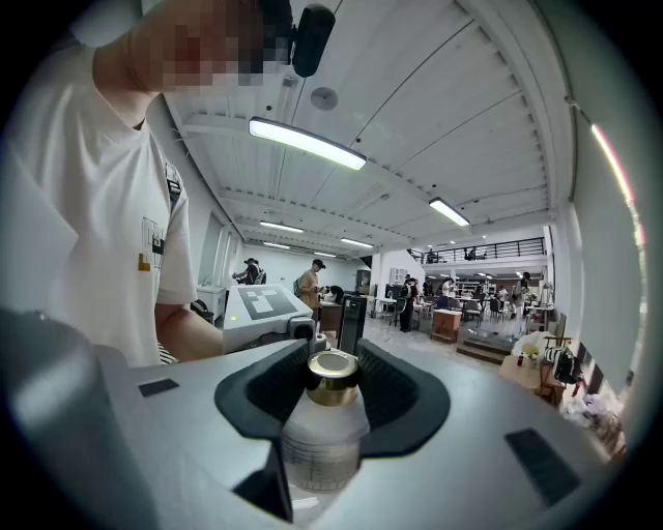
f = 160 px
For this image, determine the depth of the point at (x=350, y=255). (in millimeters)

Roughly 5548 mm.

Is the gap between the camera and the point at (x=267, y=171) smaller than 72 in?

no

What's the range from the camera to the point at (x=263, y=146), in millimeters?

It's 1718 mm away.

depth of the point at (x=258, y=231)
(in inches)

The camera is 192.8 in from the point at (x=258, y=231).

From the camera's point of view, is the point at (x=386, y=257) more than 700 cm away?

no

